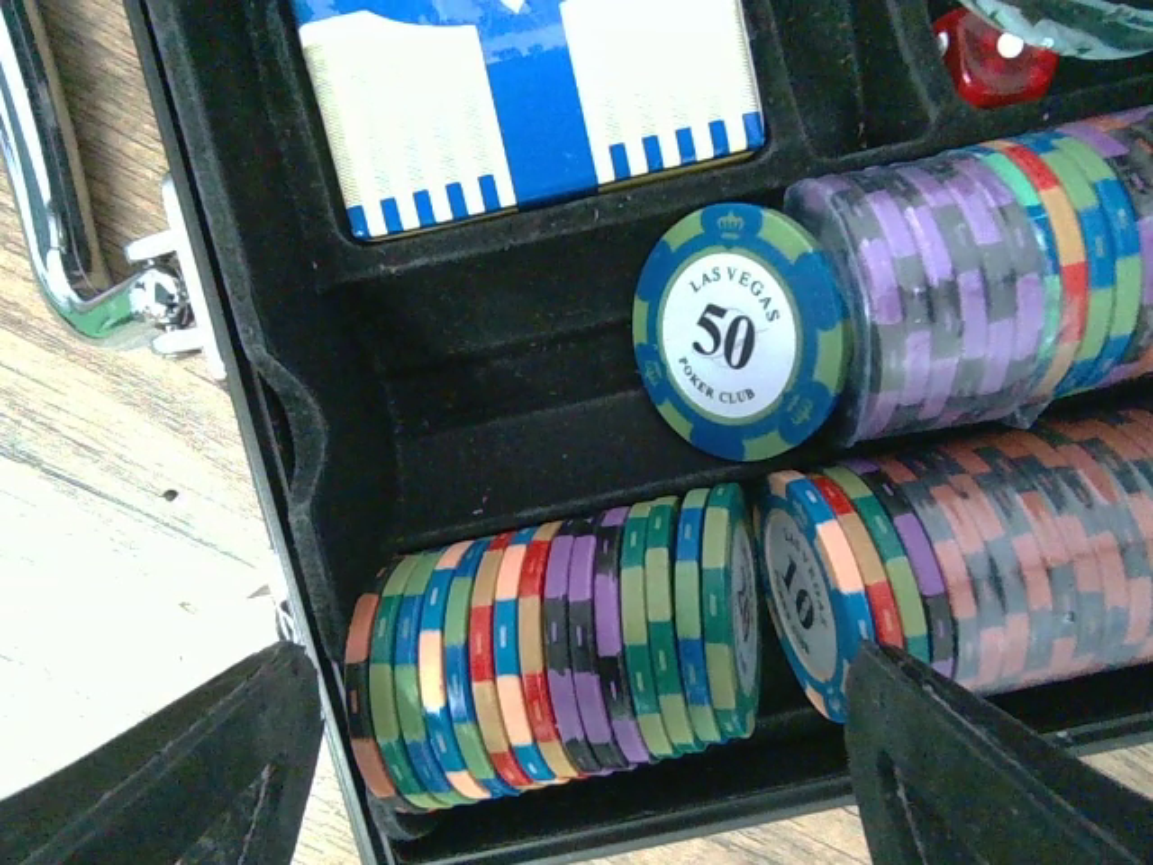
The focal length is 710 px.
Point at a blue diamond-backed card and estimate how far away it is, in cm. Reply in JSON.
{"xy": [465, 109], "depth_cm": 10.5}
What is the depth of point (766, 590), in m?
0.12
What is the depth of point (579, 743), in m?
0.10
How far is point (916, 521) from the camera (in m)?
0.10
